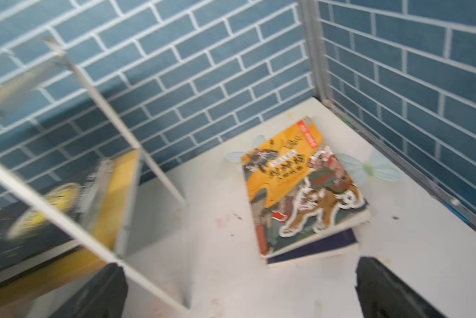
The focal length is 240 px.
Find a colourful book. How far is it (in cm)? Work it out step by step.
Pixel: (307, 200)
Opposite edges: (249, 202), (343, 166)
Apparent span = √((343 - 249)² + (202 - 166)²) = 101 px
Real span ≈ 17.1 cm
Distance from the camera = focal length · real span / apparent span = 240 · 17.1 / 101 = 40.6 cm
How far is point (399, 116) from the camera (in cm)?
43.6
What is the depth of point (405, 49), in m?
0.355
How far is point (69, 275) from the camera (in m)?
0.286
